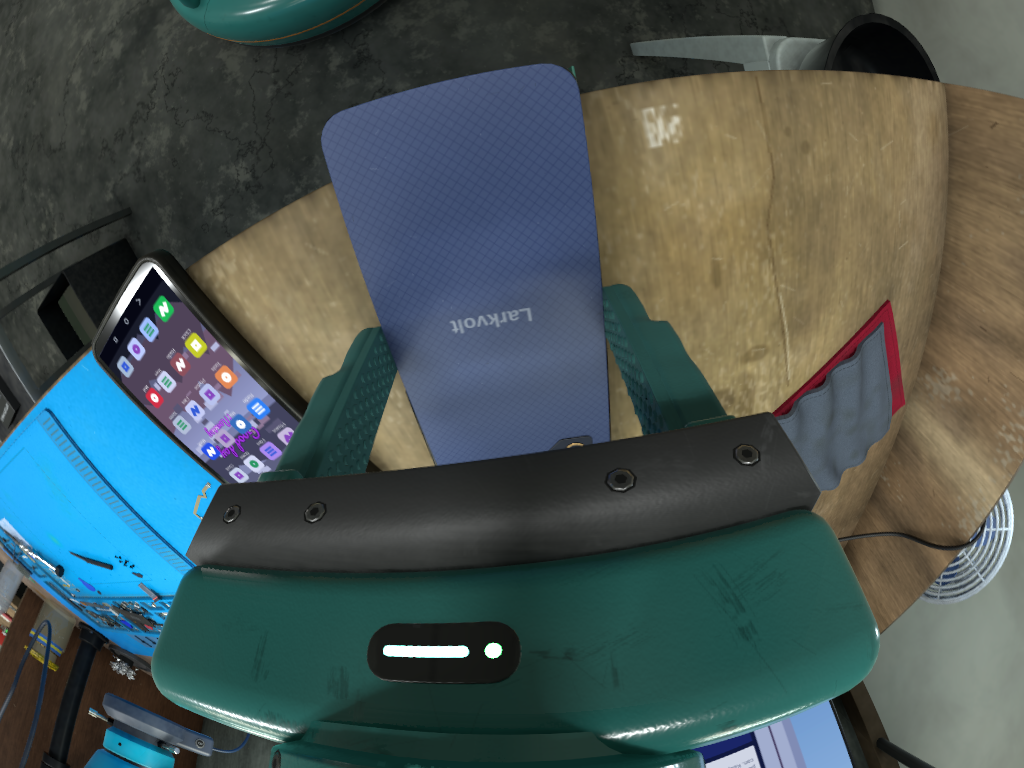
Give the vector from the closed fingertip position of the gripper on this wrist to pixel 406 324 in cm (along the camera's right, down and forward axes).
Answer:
(-3.1, -0.1, -0.5)

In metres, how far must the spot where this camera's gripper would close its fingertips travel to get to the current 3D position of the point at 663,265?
0.08

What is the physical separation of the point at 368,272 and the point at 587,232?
0.07 metres

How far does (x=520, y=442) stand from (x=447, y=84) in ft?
0.47

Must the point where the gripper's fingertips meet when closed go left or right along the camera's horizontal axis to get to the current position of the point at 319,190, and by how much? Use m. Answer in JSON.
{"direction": "left", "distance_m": 0.064}

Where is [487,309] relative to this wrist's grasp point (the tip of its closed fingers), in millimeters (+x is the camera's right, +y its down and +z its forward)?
(-2, -6, -7)

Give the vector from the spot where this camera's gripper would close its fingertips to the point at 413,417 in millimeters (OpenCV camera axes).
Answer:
(-40, 36, 42)

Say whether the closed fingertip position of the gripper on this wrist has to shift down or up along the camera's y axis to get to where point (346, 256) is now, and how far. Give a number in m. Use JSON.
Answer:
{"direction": "up", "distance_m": 0.029}

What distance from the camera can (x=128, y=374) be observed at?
147 millimetres

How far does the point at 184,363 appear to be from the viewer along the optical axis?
15.0 cm

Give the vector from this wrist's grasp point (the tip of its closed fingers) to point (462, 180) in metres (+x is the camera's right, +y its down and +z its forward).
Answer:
(-0.008, -0.042, -0.034)

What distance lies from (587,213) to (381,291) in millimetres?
74

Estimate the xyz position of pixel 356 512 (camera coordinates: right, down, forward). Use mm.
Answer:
(-25, 21, 63)

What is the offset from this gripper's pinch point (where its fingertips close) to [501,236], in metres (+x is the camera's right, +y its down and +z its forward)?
(0.003, -0.027, -0.023)

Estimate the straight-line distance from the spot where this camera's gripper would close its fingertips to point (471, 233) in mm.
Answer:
37

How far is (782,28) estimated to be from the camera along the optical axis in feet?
2.01

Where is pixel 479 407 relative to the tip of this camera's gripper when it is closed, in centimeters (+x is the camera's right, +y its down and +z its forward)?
(-0.7, 3.0, 1.9)

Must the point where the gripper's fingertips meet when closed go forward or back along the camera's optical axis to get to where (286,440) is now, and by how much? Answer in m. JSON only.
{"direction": "forward", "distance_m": 0.029}

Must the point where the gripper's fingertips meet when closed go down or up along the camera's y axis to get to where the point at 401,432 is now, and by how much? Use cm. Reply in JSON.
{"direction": "down", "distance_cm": 4.4}

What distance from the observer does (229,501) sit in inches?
2.71
